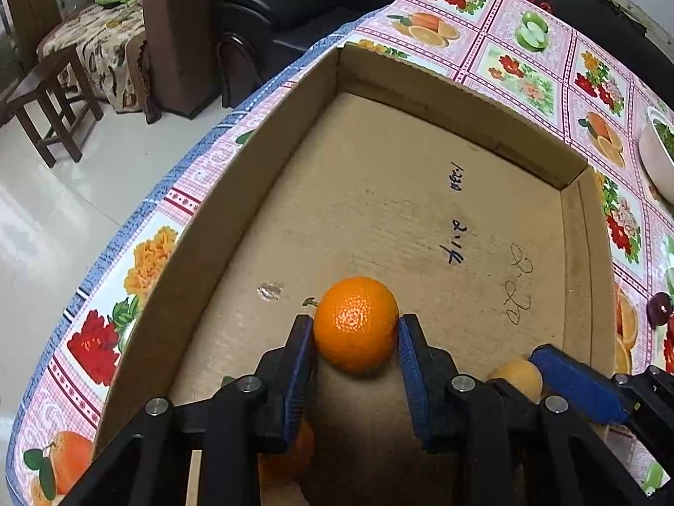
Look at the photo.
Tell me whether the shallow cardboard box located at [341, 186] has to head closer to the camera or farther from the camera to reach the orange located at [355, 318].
Closer.
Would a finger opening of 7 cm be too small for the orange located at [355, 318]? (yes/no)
No.
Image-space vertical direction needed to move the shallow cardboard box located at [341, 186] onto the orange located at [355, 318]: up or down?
Down.
